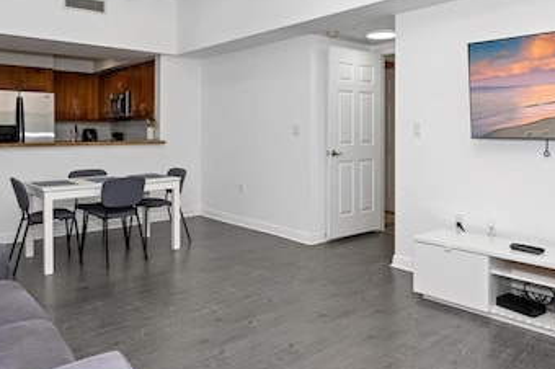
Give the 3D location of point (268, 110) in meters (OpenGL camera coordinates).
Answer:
(-0.10, 0.87, -6.53)

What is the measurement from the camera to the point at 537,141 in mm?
3818

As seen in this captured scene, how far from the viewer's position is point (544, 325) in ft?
10.7

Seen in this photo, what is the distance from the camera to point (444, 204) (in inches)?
175

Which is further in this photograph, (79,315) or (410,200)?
(410,200)

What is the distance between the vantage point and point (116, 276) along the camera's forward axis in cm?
459

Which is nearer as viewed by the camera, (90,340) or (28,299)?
(28,299)

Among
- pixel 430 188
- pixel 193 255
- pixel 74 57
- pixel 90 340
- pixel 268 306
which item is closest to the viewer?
pixel 90 340

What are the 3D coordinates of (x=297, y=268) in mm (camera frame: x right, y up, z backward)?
(190, -770, -4842)

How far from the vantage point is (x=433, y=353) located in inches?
116

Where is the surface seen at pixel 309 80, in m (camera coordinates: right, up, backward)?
(0.35, 1.10, -5.95)

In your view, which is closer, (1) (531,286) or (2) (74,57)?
(1) (531,286)

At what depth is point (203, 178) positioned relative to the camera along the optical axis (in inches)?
303

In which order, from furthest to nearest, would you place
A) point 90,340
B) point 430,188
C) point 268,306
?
point 430,188, point 268,306, point 90,340

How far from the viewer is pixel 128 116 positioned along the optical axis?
8.41 meters

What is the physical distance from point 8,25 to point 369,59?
396 centimetres

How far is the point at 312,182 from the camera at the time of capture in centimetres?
595

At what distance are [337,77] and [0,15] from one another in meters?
3.59

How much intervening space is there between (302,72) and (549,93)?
291 cm

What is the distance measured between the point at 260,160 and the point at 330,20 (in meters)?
2.09

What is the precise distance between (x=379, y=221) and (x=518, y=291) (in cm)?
298

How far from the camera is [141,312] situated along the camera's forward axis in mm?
3657

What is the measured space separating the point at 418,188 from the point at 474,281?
1214mm
